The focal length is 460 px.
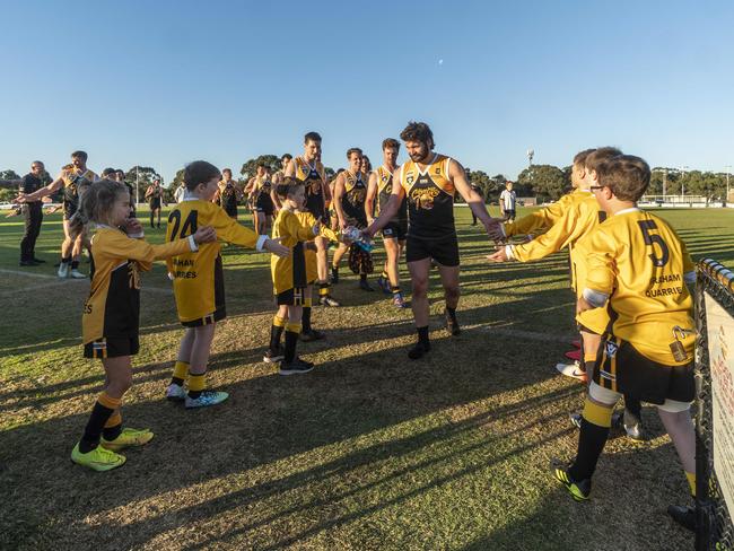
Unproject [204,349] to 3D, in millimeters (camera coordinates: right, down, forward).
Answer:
(-1287, 588, 3617)

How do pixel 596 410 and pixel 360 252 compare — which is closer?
pixel 596 410

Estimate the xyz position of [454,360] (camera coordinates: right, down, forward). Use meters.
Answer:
(0.88, 0.86, 4.57)

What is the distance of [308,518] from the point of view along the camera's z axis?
7.72 ft

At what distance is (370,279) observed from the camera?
8.98 m

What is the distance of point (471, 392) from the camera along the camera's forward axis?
383cm

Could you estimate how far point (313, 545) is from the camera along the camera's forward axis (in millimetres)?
2168

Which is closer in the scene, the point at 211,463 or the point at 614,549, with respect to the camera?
the point at 614,549

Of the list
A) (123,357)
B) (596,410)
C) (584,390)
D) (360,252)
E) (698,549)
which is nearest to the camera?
(698,549)

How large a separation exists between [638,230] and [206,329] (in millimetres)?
3014

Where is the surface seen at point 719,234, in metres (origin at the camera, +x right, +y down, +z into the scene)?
(14.12, -1.65, 18.22)

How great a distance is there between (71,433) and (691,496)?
3939mm

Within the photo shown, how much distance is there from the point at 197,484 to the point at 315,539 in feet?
2.79

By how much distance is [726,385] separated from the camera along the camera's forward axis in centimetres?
158

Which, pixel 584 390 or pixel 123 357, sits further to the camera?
pixel 584 390

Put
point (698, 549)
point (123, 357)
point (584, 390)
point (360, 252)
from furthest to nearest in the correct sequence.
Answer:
point (360, 252)
point (584, 390)
point (123, 357)
point (698, 549)

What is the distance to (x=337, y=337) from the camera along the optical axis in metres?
5.34

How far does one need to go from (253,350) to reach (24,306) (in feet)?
13.5

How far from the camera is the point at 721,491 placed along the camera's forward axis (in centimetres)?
173

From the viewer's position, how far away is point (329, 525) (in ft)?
7.55

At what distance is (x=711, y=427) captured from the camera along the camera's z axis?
73.8 inches

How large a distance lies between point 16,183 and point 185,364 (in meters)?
9.73

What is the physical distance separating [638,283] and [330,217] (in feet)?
26.4
